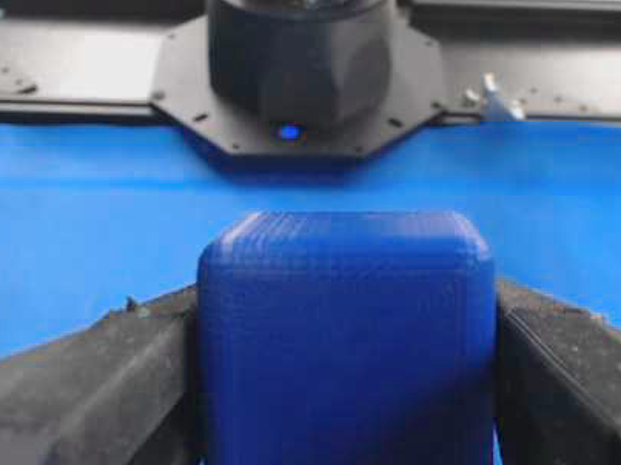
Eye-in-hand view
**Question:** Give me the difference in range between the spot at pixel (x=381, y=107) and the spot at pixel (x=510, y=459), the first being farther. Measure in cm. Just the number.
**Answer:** 51.2

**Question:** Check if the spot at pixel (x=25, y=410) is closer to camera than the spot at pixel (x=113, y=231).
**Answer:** yes

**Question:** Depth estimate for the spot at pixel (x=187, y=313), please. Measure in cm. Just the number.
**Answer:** 14.2

